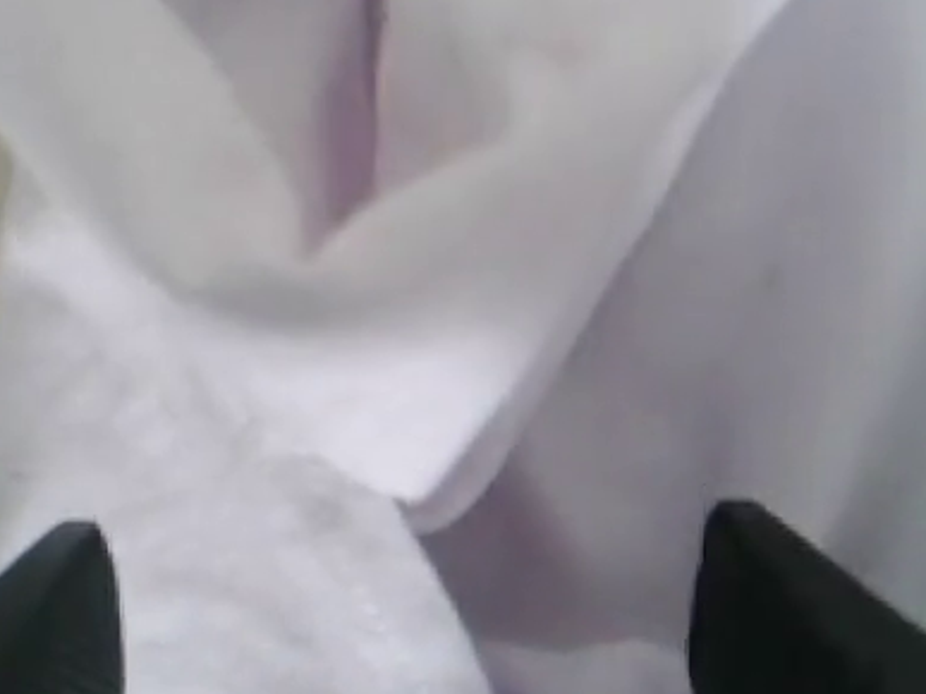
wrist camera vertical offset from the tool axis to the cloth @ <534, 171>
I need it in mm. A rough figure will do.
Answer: 37 millimetres up
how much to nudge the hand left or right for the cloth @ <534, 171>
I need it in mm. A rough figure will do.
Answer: 17 millimetres to the right
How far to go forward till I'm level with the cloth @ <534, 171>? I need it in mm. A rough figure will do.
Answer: 29 millimetres
